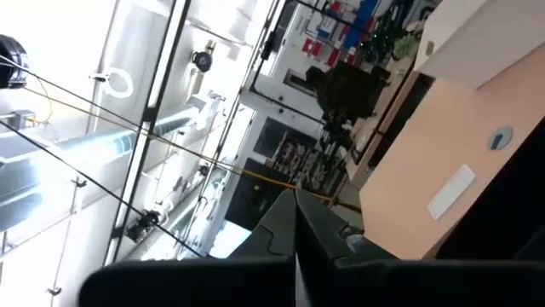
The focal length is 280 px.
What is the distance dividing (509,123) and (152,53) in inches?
130.30

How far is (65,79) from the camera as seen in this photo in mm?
2285

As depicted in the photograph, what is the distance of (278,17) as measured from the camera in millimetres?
4476

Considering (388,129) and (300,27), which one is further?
(300,27)

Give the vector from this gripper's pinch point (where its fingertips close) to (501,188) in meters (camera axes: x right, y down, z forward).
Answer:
(0.123, 0.000, 0.050)

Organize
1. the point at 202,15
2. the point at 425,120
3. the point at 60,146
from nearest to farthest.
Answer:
the point at 425,120 → the point at 60,146 → the point at 202,15

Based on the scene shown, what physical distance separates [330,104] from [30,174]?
2211mm

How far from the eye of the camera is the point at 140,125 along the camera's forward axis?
2137 mm

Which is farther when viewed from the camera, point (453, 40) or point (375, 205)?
point (375, 205)

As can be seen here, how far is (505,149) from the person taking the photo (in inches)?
27.83

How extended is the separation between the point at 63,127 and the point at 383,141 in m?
2.65

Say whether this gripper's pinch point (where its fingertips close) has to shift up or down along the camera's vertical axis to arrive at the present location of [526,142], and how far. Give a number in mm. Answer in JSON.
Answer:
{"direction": "up", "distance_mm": 26}

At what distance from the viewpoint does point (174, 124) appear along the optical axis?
11.842 ft

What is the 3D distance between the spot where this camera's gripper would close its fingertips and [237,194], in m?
2.39

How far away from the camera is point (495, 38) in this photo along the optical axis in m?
0.77

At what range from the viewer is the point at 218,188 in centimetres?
499.9

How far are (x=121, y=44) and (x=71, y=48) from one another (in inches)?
20.18

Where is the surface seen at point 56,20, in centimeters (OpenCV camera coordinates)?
(-163.0, -101.7, 204.1)

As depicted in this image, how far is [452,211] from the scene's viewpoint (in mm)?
794

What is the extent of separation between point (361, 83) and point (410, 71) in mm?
464

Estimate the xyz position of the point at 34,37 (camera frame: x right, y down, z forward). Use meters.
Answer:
(-1.714, -0.849, 1.949)

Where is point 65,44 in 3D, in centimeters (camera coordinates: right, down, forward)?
(-166.8, -88.6, 217.2)

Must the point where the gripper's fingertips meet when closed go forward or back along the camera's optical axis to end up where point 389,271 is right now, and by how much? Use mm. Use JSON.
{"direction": "back", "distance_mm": 70}

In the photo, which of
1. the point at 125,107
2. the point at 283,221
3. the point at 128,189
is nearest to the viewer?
the point at 283,221

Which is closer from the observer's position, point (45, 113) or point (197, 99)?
point (45, 113)

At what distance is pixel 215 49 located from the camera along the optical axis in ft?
14.40

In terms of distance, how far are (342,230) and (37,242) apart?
344.1 centimetres
